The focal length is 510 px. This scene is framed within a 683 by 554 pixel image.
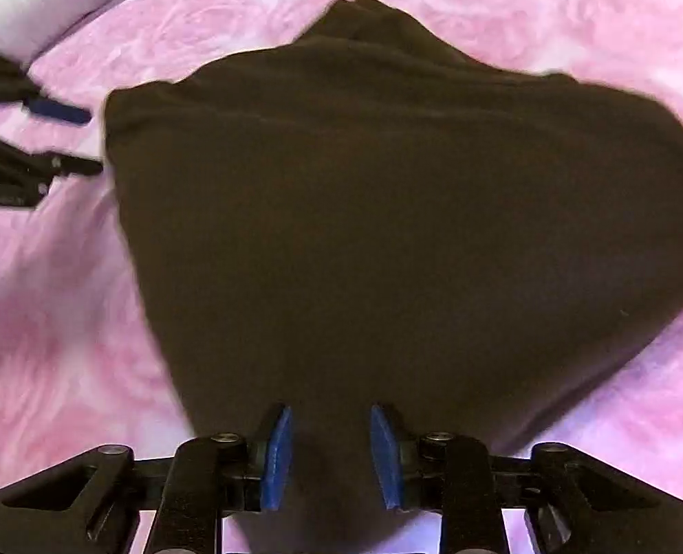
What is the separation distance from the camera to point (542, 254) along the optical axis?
171 mm

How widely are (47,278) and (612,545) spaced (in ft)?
1.041

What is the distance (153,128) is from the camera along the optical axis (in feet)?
0.989

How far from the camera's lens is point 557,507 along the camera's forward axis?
70mm

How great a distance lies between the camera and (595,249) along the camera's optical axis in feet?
0.547

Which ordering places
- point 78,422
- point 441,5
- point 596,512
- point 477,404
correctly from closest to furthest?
point 596,512 < point 477,404 < point 78,422 < point 441,5

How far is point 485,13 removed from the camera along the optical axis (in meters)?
0.323

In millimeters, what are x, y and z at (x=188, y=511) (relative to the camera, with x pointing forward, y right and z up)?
(65, -21, -34)

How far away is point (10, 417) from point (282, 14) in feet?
1.161

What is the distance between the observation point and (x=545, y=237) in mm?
174

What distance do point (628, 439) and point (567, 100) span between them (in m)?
0.144

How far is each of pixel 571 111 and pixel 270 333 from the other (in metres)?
0.158

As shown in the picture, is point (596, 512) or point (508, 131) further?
point (508, 131)

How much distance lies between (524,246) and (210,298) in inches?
4.79

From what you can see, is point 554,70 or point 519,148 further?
point 554,70

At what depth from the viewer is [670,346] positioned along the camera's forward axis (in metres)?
0.168

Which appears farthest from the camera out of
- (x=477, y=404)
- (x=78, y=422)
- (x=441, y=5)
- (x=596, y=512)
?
(x=441, y=5)

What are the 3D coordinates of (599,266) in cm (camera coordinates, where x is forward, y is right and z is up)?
(16.4, 9.1, 0.4)

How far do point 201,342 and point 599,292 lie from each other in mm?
148

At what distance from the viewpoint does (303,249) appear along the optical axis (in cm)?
19.8

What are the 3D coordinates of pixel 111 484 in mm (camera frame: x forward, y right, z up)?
(70, -36, -33)

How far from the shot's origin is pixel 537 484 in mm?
80

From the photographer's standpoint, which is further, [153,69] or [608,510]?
[153,69]
